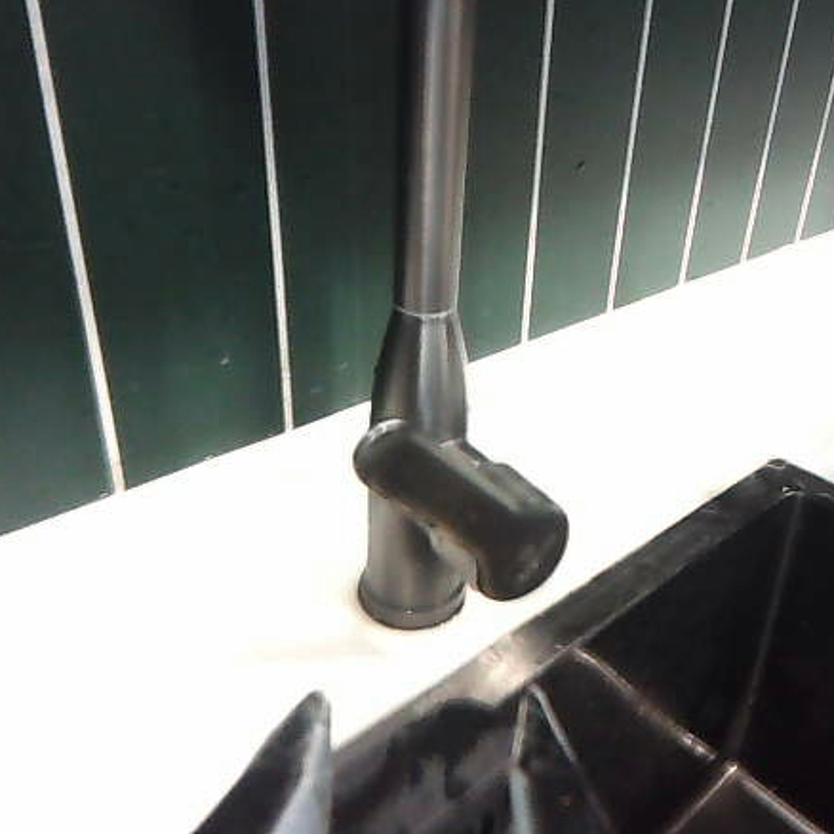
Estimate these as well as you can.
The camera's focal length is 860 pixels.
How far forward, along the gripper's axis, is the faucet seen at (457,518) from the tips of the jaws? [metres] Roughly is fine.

0.16m

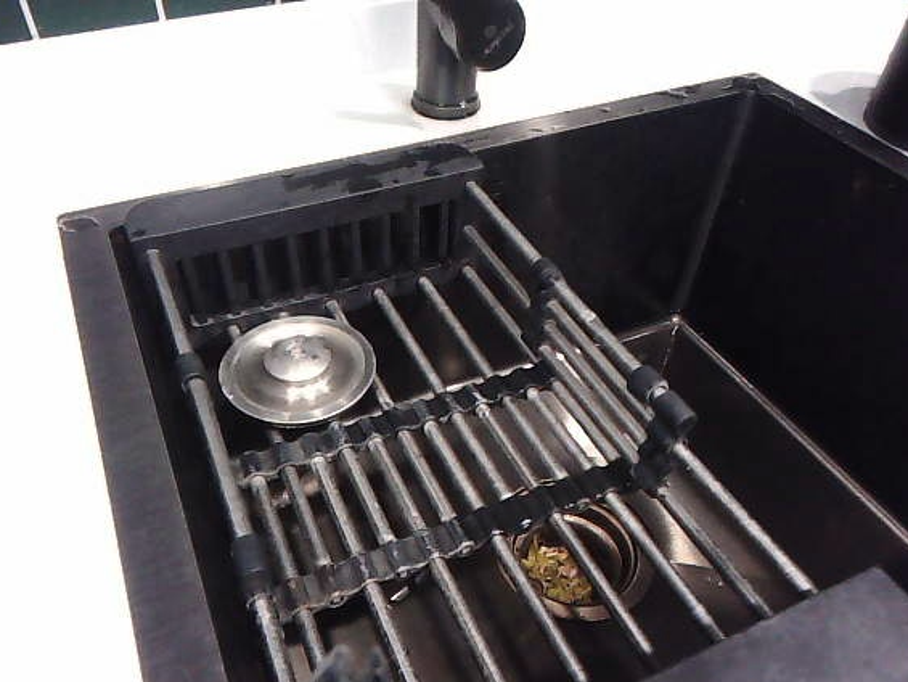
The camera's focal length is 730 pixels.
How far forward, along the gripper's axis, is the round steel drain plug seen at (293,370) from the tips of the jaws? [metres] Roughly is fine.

0.29m

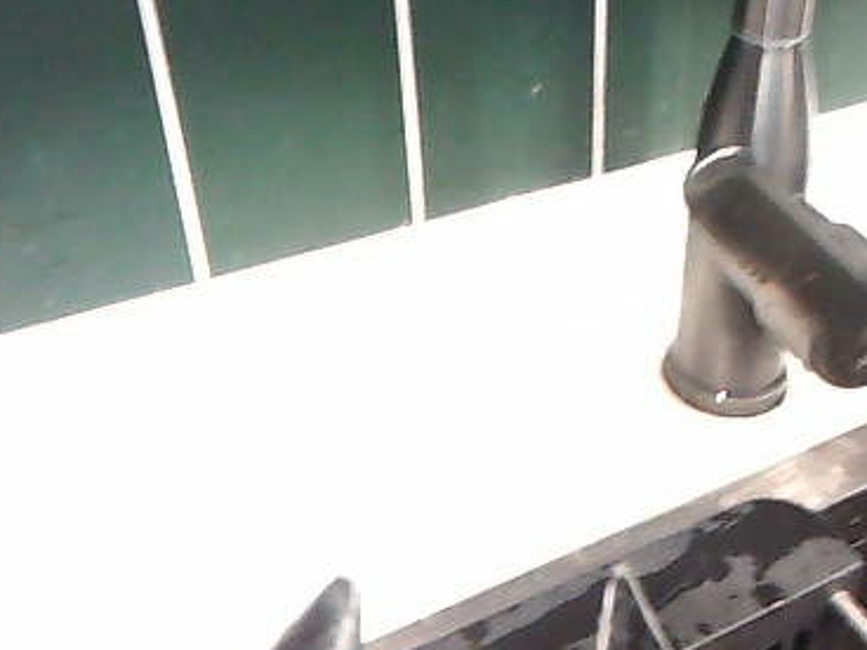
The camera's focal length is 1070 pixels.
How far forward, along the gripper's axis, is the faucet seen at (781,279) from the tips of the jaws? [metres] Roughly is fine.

0.18m

